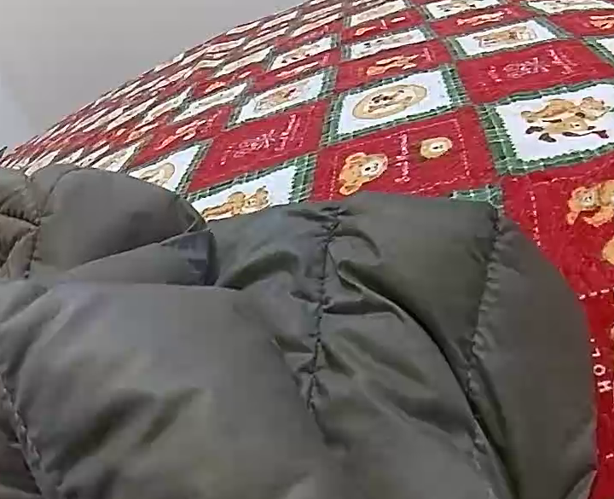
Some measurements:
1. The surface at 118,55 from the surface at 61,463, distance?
It comes to 235.7 centimeters.
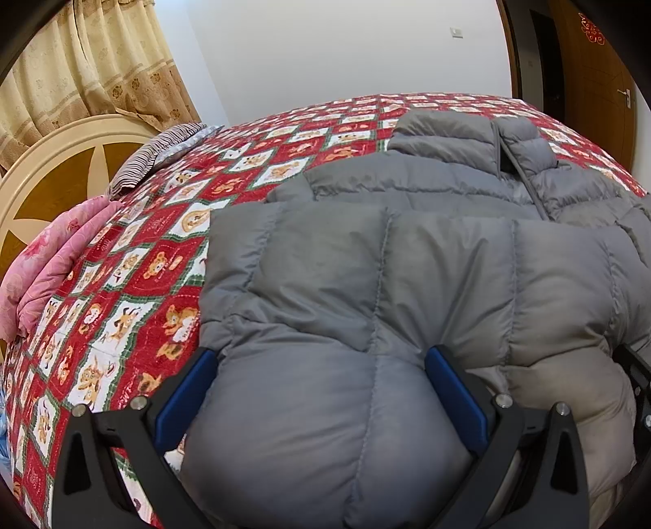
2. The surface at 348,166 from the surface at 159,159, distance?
It comes to 107.4 centimeters.
